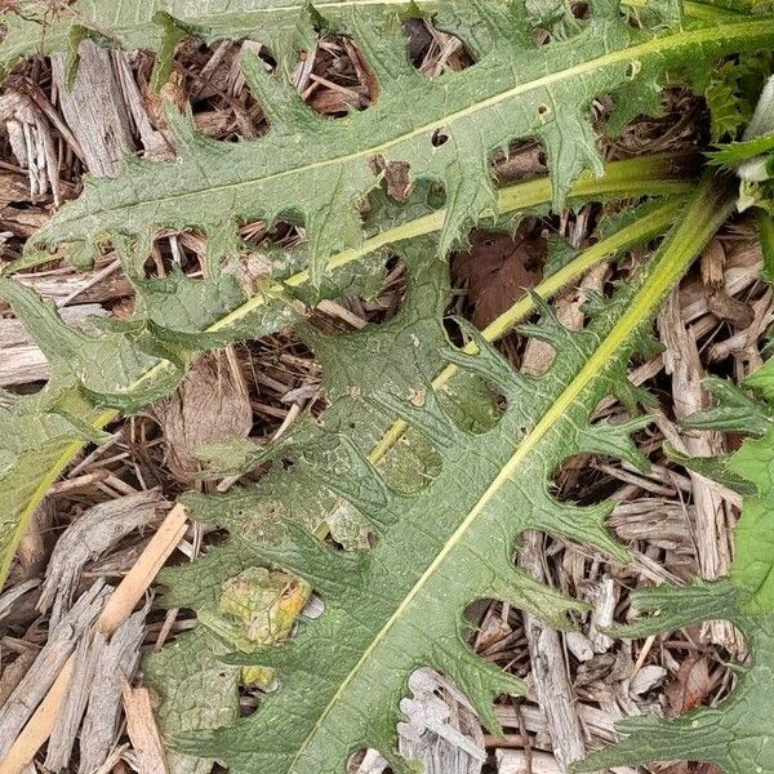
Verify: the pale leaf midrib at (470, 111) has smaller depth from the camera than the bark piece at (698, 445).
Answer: Yes
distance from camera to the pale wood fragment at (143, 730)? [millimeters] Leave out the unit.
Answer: 599
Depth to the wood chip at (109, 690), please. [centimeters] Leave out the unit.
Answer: 60.4
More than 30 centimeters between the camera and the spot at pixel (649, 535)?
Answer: Yes
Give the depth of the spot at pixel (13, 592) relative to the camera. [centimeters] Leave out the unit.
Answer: 61.7
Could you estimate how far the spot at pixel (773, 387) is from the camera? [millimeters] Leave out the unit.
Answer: 471
